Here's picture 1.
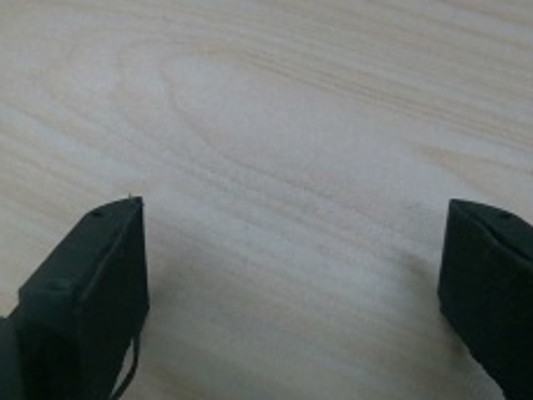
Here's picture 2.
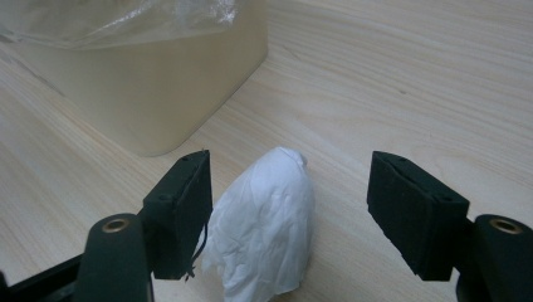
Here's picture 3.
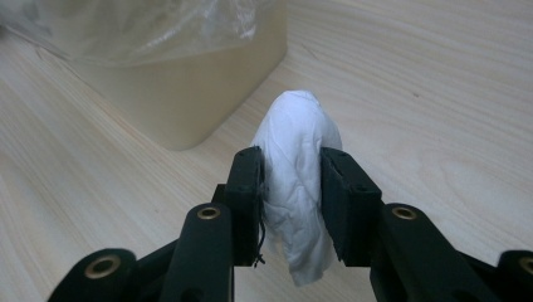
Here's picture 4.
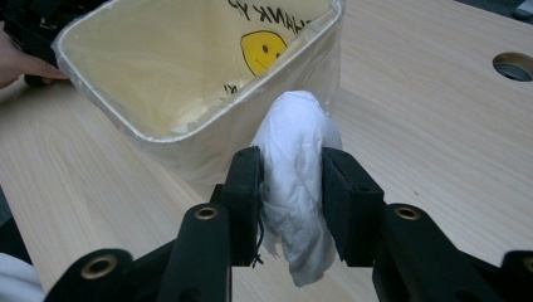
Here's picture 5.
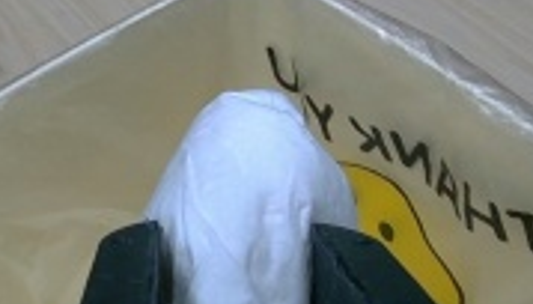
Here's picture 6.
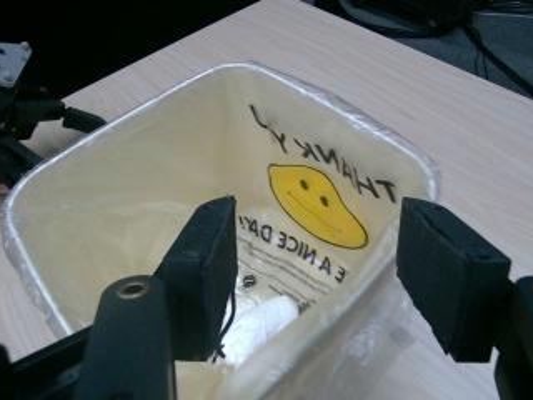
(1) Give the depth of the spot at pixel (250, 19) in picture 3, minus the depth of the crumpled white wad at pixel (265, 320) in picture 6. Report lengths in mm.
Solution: -119 mm
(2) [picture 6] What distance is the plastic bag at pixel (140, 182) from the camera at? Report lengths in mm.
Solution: about 231 mm
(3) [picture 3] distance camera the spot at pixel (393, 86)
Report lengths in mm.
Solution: about 203 mm
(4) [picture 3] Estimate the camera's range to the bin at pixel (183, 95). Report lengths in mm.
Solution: about 160 mm
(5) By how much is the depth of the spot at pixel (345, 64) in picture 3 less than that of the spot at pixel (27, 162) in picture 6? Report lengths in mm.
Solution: 102 mm
